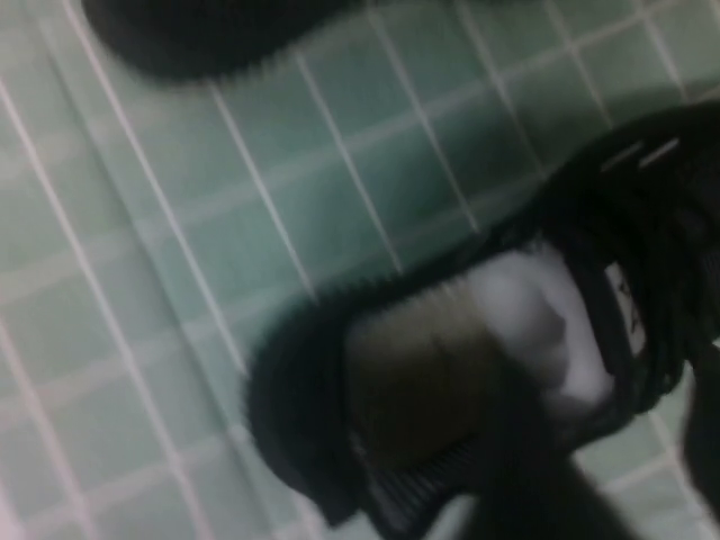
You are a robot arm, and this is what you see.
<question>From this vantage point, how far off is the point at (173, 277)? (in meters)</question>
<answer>I'd say 0.261 meters.</answer>
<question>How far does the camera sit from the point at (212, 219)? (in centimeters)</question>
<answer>Somewhere near 26.4 centimeters.</answer>
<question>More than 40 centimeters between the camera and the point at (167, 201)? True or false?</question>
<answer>False</answer>
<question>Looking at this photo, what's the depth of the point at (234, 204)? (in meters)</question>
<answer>The depth is 0.265 meters.</answer>
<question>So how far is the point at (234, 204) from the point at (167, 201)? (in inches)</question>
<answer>Around 1.0 inches.</answer>
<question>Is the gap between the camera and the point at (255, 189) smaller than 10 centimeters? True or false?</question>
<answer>False</answer>
